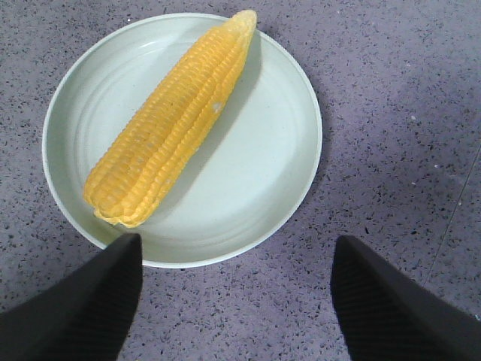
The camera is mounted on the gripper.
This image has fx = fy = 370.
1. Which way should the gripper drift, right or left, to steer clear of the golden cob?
right
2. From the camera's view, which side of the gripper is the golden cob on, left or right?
left
